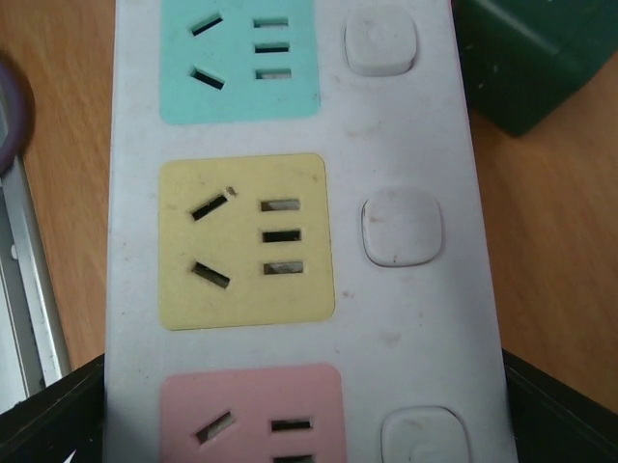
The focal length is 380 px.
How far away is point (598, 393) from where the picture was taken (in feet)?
0.538

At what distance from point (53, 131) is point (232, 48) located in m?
0.171

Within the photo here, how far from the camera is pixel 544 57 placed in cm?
13.5

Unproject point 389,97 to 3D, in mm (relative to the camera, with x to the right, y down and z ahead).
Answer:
(17, -27, 79)

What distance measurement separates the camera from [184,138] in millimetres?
77

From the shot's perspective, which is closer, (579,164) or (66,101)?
(579,164)

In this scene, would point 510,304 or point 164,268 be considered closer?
point 164,268

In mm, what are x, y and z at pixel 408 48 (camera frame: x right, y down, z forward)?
(22, -38, 80)

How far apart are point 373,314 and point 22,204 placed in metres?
0.203

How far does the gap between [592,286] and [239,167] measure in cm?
17.7

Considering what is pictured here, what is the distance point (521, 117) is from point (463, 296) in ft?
0.422

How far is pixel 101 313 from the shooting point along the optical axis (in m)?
0.184

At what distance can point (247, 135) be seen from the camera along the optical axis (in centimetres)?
7.7

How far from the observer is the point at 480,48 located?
5.93 inches

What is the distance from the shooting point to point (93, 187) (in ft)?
0.639

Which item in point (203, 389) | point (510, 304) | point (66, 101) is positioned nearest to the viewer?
point (203, 389)

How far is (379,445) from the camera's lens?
68mm

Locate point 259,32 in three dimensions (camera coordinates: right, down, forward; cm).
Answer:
(-1.0, -4.3, 8.2)

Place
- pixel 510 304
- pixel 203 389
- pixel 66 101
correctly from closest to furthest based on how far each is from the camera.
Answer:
pixel 203 389 → pixel 510 304 → pixel 66 101

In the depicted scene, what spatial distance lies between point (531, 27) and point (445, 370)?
0.128 meters

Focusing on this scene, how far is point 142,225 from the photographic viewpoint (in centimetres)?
7.4

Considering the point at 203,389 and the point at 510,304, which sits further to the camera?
the point at 510,304
